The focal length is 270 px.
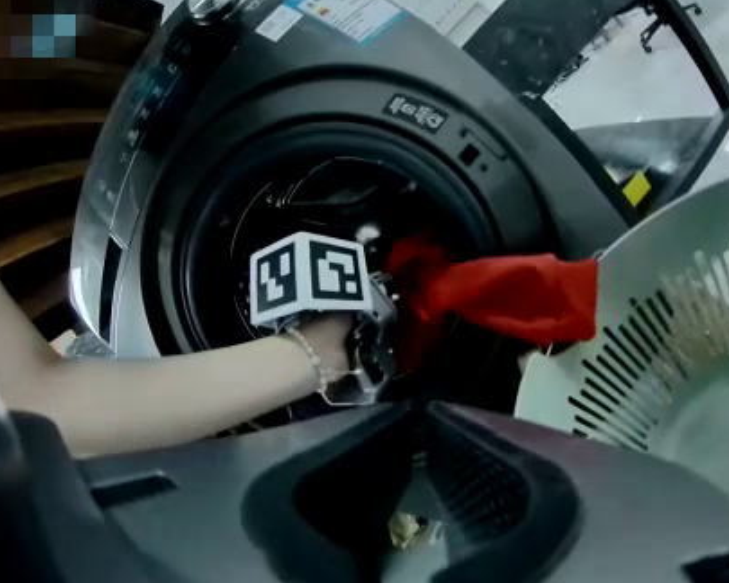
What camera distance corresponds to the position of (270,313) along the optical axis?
224mm

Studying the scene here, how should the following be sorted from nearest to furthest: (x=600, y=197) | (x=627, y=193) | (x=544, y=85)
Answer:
(x=600, y=197)
(x=544, y=85)
(x=627, y=193)

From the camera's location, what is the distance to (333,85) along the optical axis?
0.714 ft

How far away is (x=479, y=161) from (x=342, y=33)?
7.16 inches

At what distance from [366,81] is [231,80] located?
0.435ft

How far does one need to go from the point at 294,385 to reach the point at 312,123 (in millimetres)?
236

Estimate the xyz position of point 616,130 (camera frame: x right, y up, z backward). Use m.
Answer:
(0.812, 0.536, -0.558)

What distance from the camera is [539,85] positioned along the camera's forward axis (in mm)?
290

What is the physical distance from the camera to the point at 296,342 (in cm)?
23.3

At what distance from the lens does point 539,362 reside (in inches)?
8.00

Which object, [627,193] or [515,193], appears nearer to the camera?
[515,193]

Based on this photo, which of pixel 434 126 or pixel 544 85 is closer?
pixel 434 126

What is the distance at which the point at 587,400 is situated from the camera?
0.20 metres

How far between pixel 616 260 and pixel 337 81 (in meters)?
0.31

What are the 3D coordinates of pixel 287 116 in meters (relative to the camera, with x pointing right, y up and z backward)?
(-0.081, 0.165, -0.233)

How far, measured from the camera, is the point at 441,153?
0.23 metres

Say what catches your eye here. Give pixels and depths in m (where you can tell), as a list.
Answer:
- dark front-loading washing machine (296, 42): 0.199 m
- red garment (497, 290)
- black metal stand (602, 4)

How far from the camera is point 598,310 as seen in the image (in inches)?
7.79
